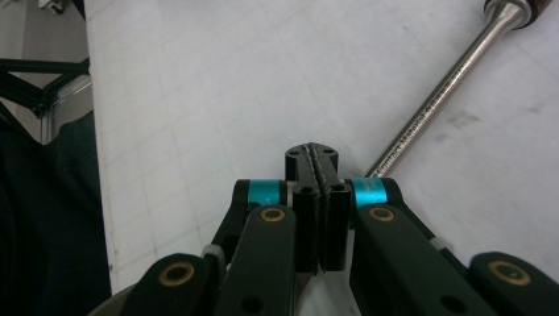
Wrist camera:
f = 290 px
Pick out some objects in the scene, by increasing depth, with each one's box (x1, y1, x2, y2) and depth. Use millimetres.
- metal rod tool: [365, 0, 551, 178], 101 mm
- black metal frame: [0, 58, 90, 118], 1267 mm

